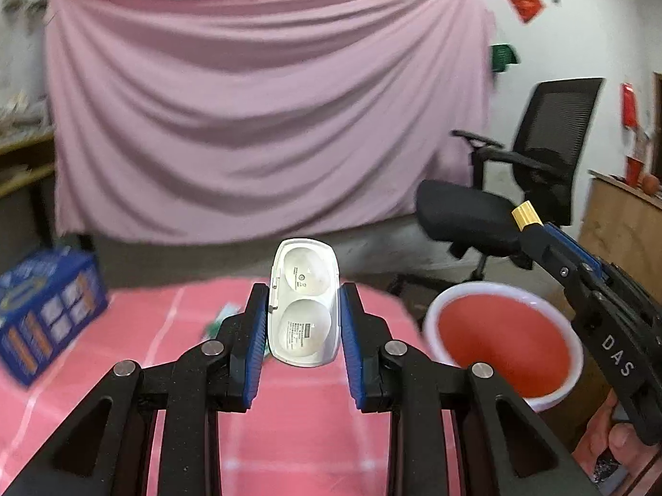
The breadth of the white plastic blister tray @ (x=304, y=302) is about 2.5cm.
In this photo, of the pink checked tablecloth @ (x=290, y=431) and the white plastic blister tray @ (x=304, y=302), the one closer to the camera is the white plastic blister tray.
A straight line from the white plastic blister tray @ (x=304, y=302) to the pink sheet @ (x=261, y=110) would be 95.0cm long.
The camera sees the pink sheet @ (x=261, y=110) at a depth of 95.3cm.
